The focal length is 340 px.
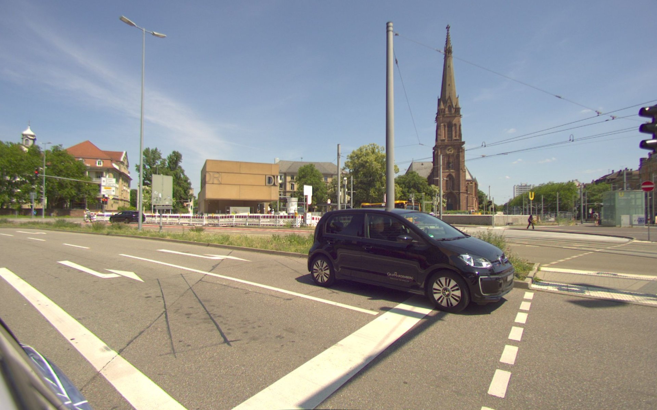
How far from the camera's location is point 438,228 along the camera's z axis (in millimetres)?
6274

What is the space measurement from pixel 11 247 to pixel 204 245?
30.2ft

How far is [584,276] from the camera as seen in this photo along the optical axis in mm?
7652

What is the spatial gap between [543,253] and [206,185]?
3665 centimetres

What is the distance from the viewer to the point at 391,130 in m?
10.5

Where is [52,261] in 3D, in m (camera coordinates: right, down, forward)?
(-7.96, 1.66, 10.04)

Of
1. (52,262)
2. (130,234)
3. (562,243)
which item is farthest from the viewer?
(130,234)

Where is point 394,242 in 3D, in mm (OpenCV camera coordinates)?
(1343, 719, 6487)

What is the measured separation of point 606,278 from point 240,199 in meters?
39.3

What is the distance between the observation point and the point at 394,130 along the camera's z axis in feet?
34.9

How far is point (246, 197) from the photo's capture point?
1704 inches

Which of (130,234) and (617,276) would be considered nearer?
(617,276)

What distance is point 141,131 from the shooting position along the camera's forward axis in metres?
20.3

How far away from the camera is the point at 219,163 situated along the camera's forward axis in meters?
42.1

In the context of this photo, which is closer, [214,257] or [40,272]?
[40,272]

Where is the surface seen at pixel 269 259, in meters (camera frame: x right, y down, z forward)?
(-1.59, 1.60, 9.98)

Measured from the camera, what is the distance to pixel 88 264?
9521 mm

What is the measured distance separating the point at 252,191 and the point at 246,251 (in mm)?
32688

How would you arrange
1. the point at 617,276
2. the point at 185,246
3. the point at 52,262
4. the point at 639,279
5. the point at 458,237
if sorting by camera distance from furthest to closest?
the point at 185,246, the point at 52,262, the point at 617,276, the point at 639,279, the point at 458,237

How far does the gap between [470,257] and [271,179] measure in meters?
40.8

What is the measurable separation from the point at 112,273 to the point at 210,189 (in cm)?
3474

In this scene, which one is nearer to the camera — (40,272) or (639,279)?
(639,279)

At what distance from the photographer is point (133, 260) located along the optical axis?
10123 millimetres
